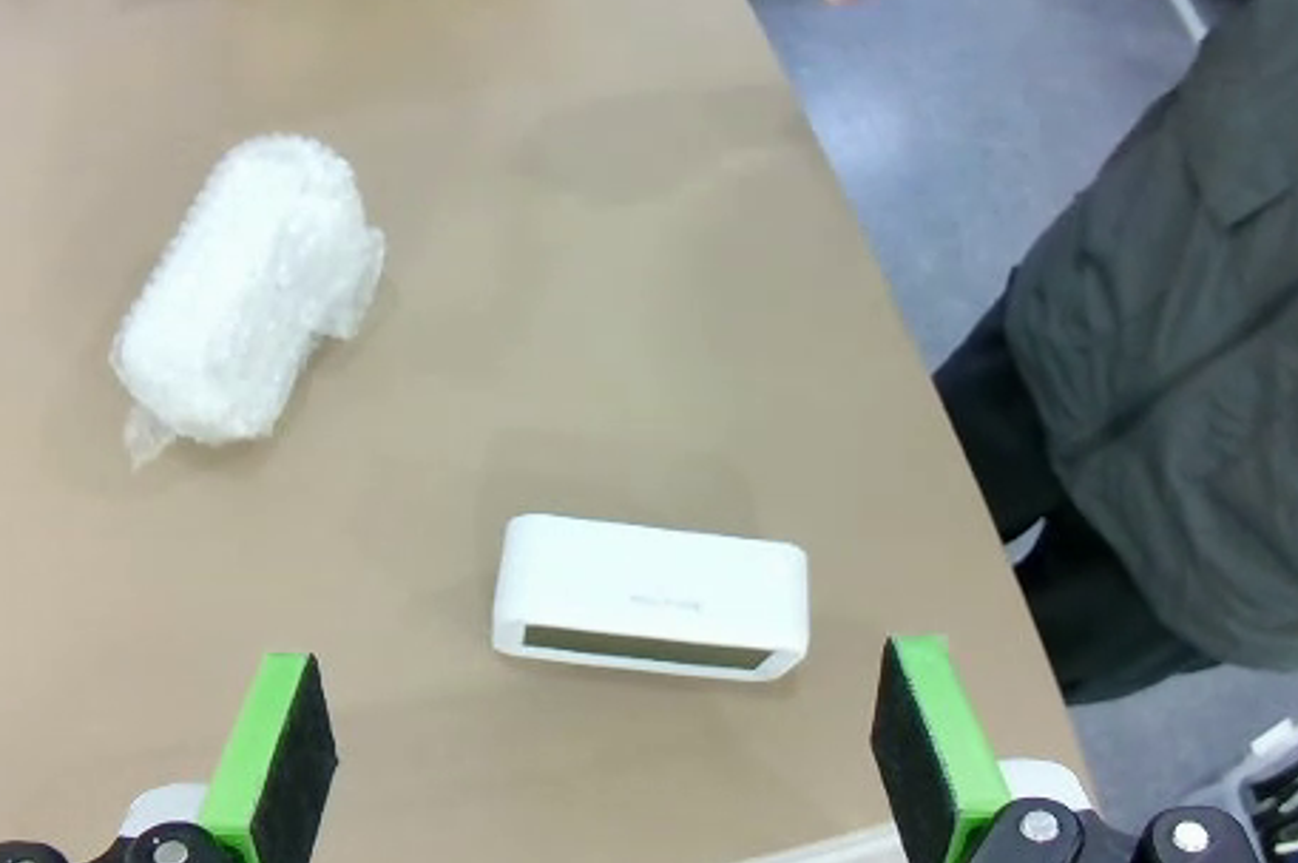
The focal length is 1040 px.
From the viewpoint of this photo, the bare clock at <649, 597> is 42.3 cm away.
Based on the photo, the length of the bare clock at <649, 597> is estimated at 13.3 cm.
